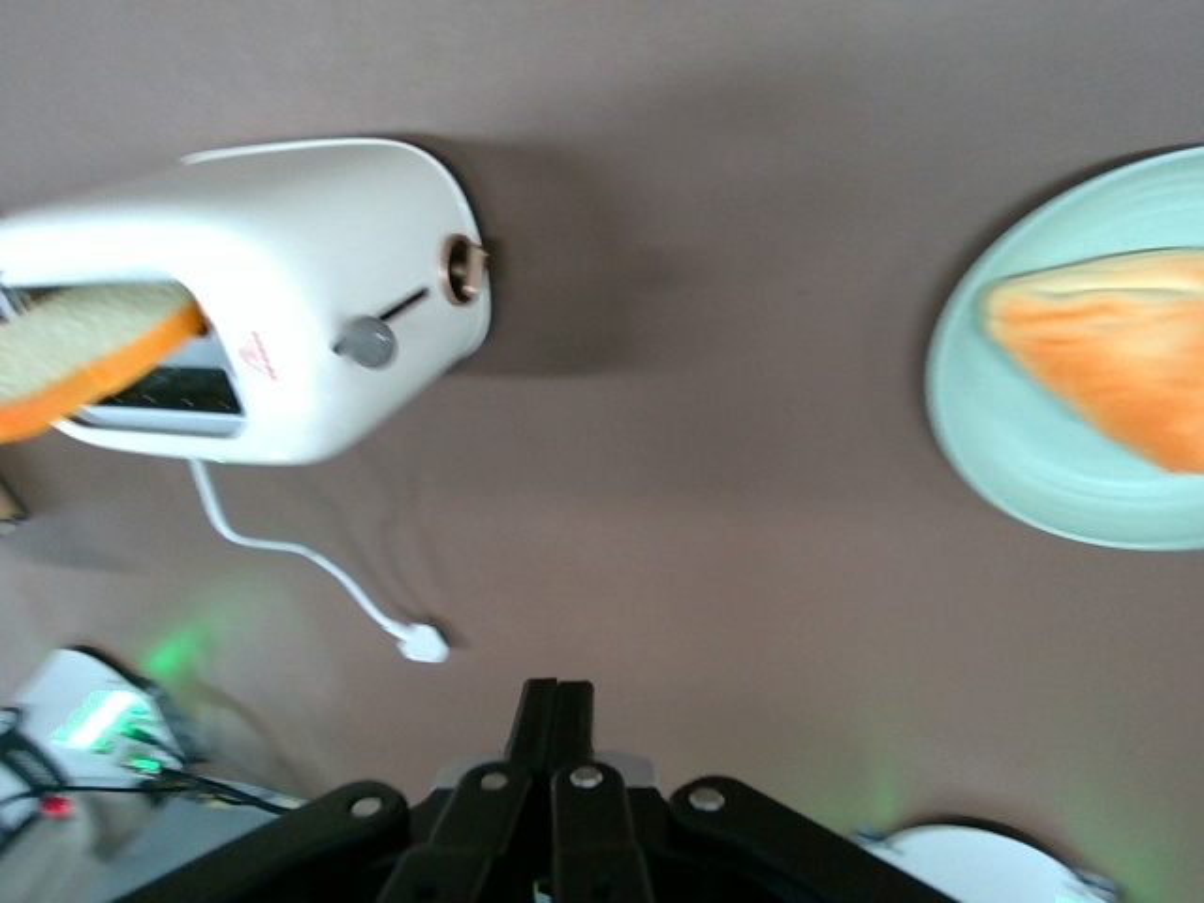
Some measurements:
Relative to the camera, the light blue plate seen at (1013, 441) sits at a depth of 377 millimeters.
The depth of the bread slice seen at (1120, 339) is 310 millimeters.
